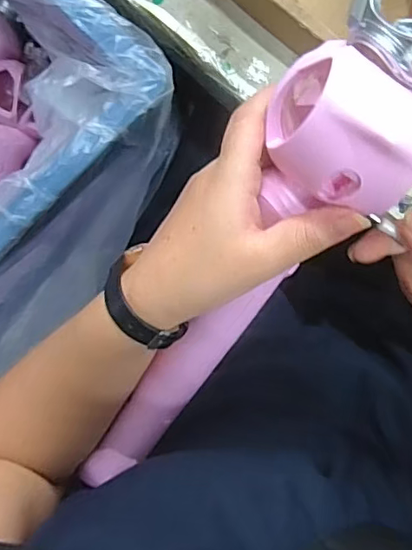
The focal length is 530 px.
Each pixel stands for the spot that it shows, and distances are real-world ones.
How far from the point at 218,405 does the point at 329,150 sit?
25.0cm

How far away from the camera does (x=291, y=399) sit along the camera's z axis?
0.430 metres

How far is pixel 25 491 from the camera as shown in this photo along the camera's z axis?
1.118ft

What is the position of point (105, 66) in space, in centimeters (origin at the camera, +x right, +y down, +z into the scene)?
(-7.8, -16.3, 40.8)

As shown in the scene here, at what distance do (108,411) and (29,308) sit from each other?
0.649ft

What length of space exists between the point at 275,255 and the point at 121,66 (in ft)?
0.766

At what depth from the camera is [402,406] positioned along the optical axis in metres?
0.435

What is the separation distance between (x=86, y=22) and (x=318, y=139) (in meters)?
0.273

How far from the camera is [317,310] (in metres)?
0.536

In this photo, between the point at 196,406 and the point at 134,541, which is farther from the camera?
the point at 196,406

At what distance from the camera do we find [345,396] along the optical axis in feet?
1.420

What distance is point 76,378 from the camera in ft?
1.055

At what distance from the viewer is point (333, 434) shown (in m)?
0.402

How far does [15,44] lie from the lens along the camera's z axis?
0.618 m

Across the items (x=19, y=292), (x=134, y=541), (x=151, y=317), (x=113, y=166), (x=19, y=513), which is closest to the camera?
(x=134, y=541)

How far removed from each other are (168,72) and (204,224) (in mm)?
195

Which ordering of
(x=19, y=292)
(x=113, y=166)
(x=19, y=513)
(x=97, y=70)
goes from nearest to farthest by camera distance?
1. (x=19, y=513)
2. (x=97, y=70)
3. (x=113, y=166)
4. (x=19, y=292)

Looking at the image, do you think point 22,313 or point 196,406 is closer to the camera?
point 196,406

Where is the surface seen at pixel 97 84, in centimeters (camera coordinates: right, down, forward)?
(-8.3, -14.8, 40.8)

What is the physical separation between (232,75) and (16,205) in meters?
0.194

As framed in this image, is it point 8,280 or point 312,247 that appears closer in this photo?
point 312,247

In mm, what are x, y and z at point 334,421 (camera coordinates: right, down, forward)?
(98, 107, 412)

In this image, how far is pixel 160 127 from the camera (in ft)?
1.410
